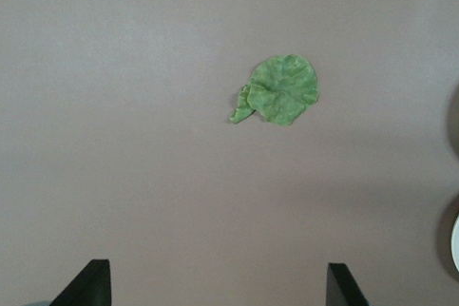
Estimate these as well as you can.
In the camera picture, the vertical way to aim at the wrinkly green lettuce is up.
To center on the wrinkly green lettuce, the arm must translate right.
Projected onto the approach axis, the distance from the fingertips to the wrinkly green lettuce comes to 431 mm.
